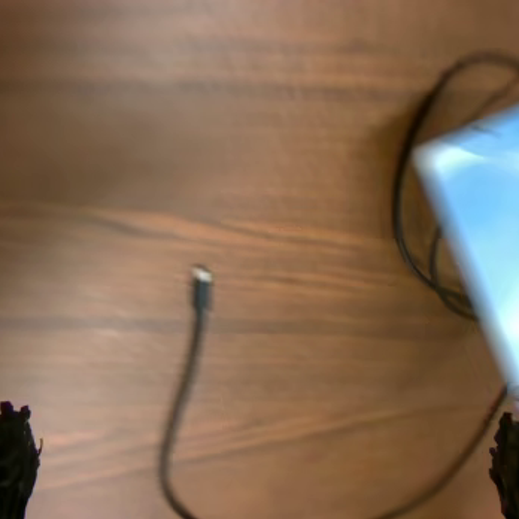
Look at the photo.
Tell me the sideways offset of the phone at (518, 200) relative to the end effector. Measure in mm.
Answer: Just about 130 millimeters to the right.
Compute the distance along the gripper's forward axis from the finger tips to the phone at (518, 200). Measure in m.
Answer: About 0.171 meters.
